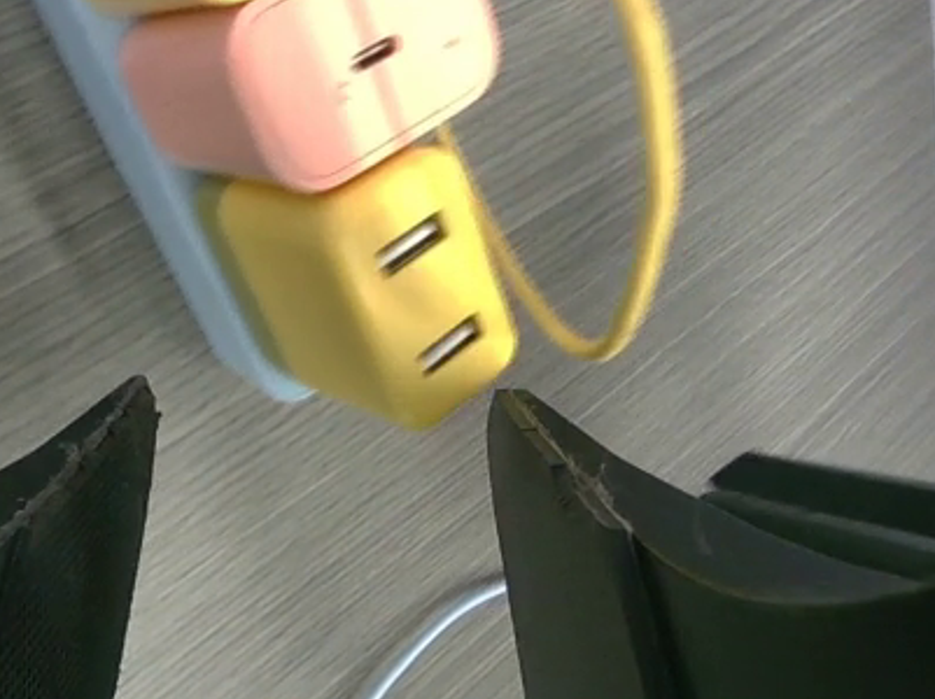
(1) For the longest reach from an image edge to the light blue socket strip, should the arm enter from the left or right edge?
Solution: right
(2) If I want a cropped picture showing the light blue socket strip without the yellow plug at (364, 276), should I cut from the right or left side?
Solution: right
